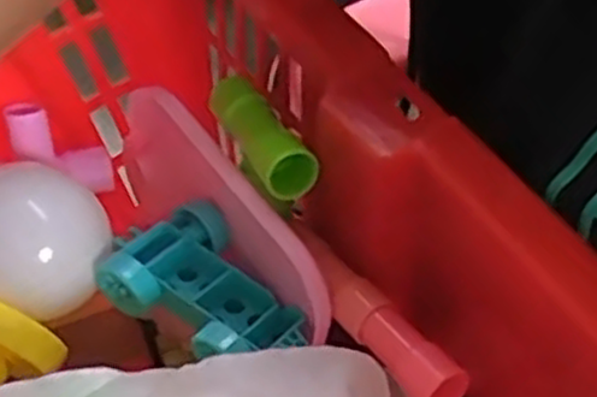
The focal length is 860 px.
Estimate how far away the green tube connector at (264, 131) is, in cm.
30.1
